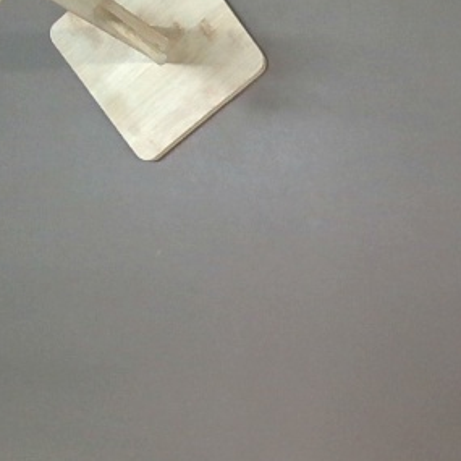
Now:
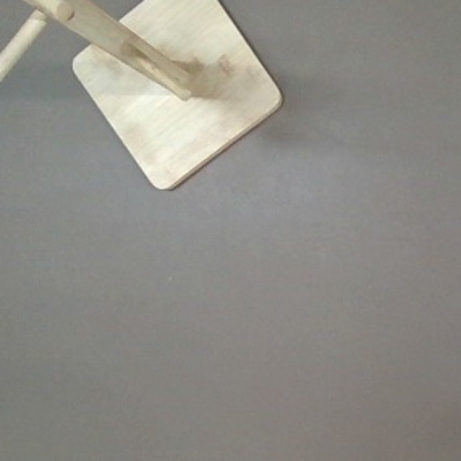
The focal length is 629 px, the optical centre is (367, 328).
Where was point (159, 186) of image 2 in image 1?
[144, 158]
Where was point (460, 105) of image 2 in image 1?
[449, 64]
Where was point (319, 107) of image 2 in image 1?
[304, 71]
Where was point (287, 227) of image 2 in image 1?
[275, 196]
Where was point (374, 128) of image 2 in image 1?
[361, 91]
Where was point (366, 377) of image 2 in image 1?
[360, 347]
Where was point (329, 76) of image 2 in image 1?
[313, 38]
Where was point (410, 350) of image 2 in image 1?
[404, 318]
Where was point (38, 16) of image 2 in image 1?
out of view
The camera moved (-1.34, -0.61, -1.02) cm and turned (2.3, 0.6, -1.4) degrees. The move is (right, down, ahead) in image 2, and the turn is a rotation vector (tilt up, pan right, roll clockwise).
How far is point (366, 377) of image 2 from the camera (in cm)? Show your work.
Match in image 1: (360, 347)
Lens distortion: small
Without the rotation = (360, 347) rotated by (-2.3, -0.6, 1.4) degrees = (353, 372)
Disparity in x = 353 - 366 = -13 px
Pixels from centre = 353 - 367 = -14 px
Depth = (focal length * move right - pixels from centre * move ahead) / disparity = (629 * (-1.34) - (-14) * (-1.02)) / (-13) = (-842.86 - 14.28) / (-13) = -857.14 / (-13) = 65.9 cm
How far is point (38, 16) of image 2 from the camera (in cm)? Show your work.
Match in image 1: out of view, so can't triangulate
Depth by eye: about 40.7 cm
